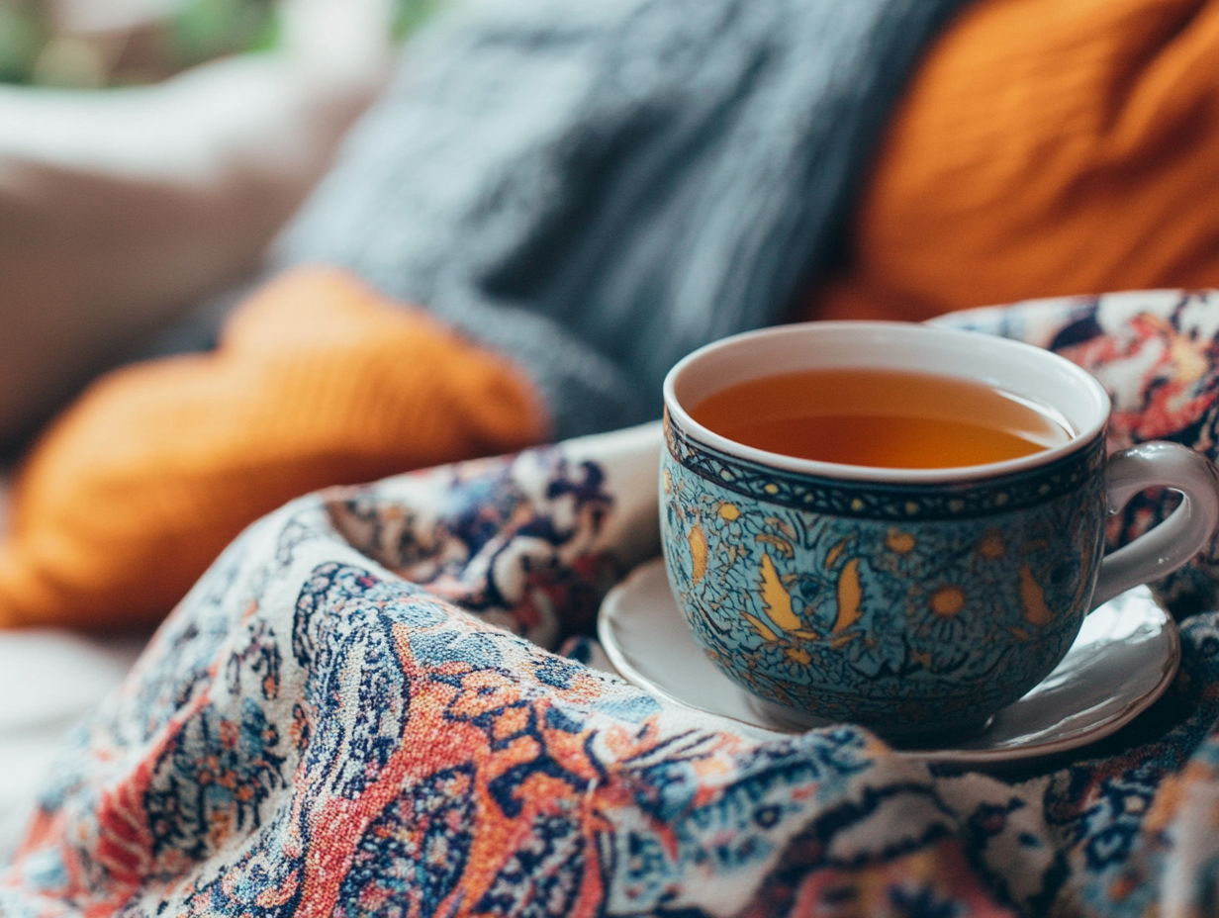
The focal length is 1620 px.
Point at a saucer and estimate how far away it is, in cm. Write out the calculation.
Pixel: (1017, 730)
Edges: (608, 652), (1163, 691)
Size in pixels = √((1163 - 608)² + (691 - 652)²) = 556 px
True size ≈ 12.4 cm
Distance = focal length · true size / size in pixels = 1620 · 12.4 / 556 = 36.1 cm
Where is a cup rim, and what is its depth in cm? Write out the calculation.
Pixel: (872, 470)
Edges: (667, 400), (1106, 414)
Size in pixels = √((1106 - 667)² + (414 - 400)²) = 439 px
True size ≈ 8.7 cm
Distance = focal length · true size / size in pixels = 1620 · 8.7 / 439 = 32.1 cm
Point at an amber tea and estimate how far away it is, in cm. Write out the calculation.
Pixel: (881, 417)
Edges: (694, 410), (1067, 428)
Size in pixels = √((1067 - 694)² + (428 - 410)²) = 373 px
True size ≈ 8.8 cm
Distance = focal length · true size / size in pixels = 1620 · 8.8 / 373 = 38.2 cm
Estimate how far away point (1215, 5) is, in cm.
49.4
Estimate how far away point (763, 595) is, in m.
0.327
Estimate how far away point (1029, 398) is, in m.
0.370
